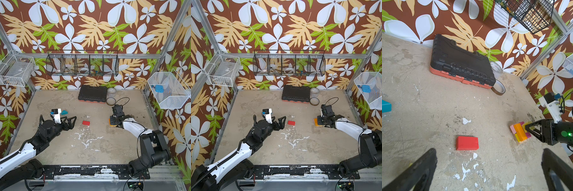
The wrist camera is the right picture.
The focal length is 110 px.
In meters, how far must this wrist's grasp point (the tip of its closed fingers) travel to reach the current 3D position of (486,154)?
0.249

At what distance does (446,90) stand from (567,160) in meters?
0.651

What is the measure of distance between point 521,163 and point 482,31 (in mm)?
548

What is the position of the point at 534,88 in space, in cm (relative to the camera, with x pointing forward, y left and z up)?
(79.1, -44.5, 5.0)

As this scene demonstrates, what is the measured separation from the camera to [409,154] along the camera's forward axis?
9.49 inches

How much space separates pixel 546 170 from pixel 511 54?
68.5 cm

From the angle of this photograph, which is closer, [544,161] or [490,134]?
[544,161]

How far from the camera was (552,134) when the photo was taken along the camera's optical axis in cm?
28.7

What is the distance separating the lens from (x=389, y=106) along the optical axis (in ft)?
0.844

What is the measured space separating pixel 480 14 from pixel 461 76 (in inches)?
10.72

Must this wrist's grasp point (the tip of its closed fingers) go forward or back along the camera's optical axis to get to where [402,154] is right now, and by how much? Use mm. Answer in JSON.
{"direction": "forward", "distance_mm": 143}

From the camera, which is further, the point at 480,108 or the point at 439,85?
the point at 480,108

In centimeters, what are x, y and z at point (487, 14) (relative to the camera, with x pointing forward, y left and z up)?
(46.4, -4.6, 33.3)

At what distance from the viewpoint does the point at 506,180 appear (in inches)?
11.75

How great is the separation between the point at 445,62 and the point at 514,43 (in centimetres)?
44.4

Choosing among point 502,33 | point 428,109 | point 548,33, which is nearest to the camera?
point 428,109

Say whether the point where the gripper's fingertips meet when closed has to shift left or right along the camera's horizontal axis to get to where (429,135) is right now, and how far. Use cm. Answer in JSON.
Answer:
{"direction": "left", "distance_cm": 12.6}

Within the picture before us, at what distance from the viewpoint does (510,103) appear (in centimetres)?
53.7

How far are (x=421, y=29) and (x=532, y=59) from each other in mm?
703

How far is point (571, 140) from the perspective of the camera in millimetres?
259

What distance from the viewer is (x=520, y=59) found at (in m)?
0.726

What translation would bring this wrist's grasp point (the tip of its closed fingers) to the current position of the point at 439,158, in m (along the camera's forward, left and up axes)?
(0.165, 0.096, -0.086)

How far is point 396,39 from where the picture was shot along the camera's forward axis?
414 mm

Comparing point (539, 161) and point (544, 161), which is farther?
point (539, 161)

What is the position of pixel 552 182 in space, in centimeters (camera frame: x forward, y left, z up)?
(7.6, -5.7, -6.1)

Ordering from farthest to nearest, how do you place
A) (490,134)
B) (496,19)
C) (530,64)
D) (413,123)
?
(530,64) → (496,19) → (490,134) → (413,123)

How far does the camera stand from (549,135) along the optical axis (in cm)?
28.8
